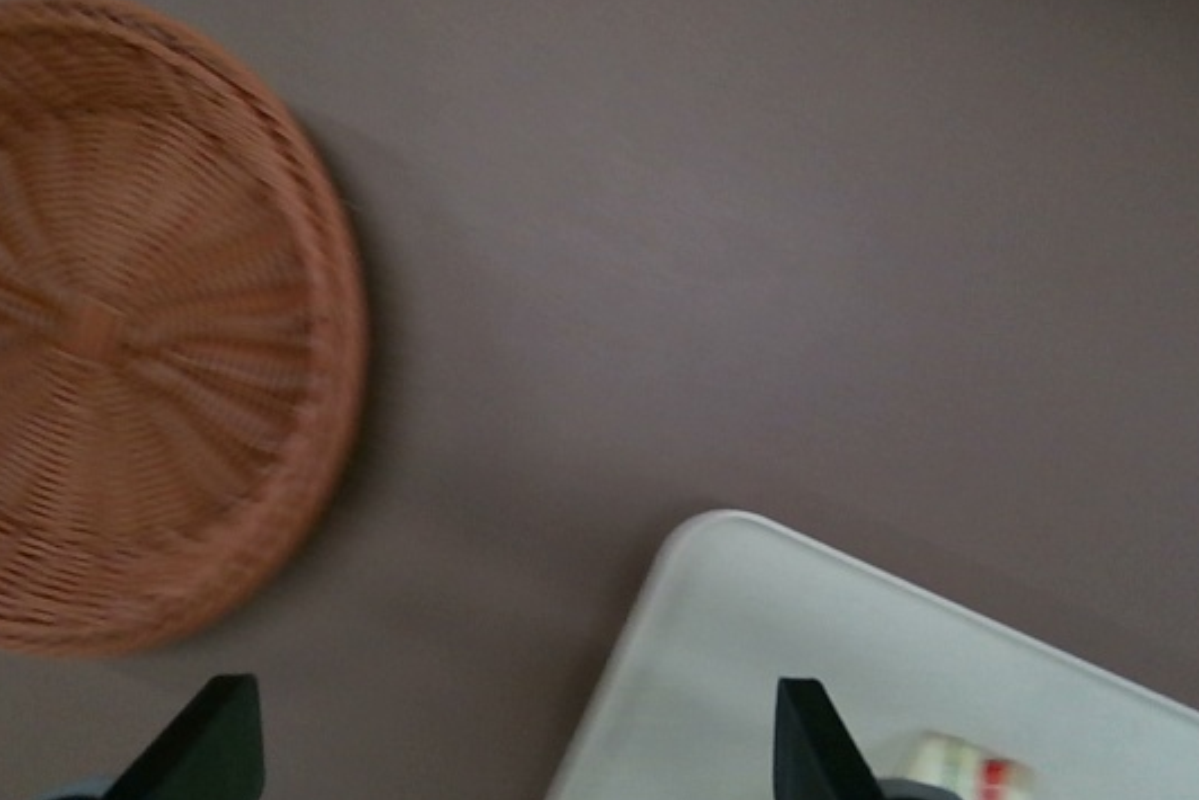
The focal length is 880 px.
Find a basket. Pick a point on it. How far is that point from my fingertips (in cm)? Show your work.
Where the fingertips would meet: at (525, 688), depth ≈ 16.3 cm
Basket: at (116, 327), depth ≈ 42.3 cm
Ahead = object depth - fingertip depth = 42.3 - 16.3 = 26.0 cm
Right of the fingertips ≈ -21.9 cm
Down from the fingertips ≈ -9.2 cm
Total distance = √(ahead² + right² + down²) = √(26.0² + (-21.9)² + (-9.2)²) = 35.2 cm
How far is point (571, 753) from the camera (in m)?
0.42
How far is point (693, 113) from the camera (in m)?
0.40
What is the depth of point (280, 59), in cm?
41.9
